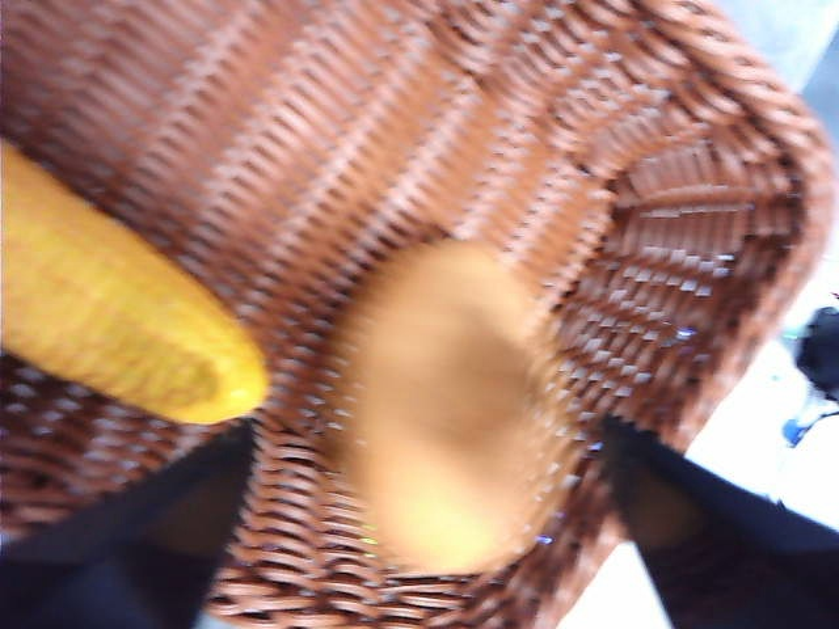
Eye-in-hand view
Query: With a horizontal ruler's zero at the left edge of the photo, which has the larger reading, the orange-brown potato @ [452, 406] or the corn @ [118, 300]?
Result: the orange-brown potato
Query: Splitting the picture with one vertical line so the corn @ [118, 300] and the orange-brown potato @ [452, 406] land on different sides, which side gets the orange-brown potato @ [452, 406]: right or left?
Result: right
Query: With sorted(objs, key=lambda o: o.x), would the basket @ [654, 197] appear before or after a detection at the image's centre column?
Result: after
